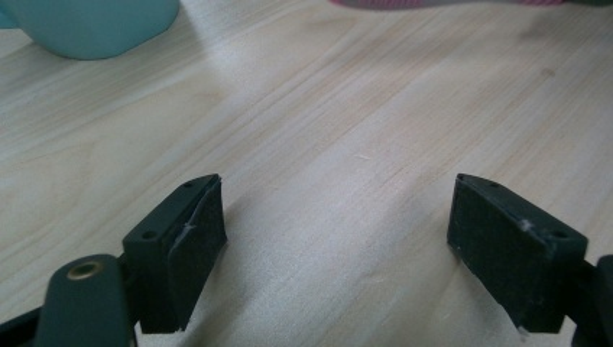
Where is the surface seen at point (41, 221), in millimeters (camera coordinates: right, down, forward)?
(-91, 17, 106)

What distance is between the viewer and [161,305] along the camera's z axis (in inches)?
2.52

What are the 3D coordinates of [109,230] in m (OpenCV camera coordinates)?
(-0.066, 0.020, 0.105)

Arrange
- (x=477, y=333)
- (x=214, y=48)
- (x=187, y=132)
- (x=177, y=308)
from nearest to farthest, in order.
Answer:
1. (x=177, y=308)
2. (x=477, y=333)
3. (x=187, y=132)
4. (x=214, y=48)

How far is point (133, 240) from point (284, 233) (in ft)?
0.170

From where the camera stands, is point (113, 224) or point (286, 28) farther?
point (286, 28)

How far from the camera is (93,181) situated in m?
0.114

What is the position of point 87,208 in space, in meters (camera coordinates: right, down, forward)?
(-0.076, 0.013, 0.109)

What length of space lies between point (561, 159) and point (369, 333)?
99mm

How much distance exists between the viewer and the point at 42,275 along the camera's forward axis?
98 mm

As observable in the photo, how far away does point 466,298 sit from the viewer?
9.5 cm

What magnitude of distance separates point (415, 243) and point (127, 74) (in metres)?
0.140

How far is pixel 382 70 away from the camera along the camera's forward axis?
5.61 inches

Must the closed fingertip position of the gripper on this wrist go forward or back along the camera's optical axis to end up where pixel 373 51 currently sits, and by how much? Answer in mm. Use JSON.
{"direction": "forward", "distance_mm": 36}

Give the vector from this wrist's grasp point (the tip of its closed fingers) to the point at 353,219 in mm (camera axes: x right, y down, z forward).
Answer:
(6, 9, -5)

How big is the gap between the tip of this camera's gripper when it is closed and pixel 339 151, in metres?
0.017

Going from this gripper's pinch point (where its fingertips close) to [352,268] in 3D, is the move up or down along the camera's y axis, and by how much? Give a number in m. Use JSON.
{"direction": "down", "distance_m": 0.024}

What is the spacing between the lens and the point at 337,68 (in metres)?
0.143

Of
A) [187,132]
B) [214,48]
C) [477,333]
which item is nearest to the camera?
[477,333]

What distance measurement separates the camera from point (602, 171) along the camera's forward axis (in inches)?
4.56

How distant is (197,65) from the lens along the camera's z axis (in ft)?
0.470

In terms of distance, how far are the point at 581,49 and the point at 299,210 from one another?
0.517 feet

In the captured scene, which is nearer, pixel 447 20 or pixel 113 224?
pixel 113 224

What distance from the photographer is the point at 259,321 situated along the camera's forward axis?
92 mm

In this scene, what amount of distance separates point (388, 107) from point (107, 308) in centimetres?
11.6

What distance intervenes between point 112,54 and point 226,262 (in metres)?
0.113

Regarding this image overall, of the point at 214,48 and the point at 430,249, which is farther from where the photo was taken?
the point at 214,48
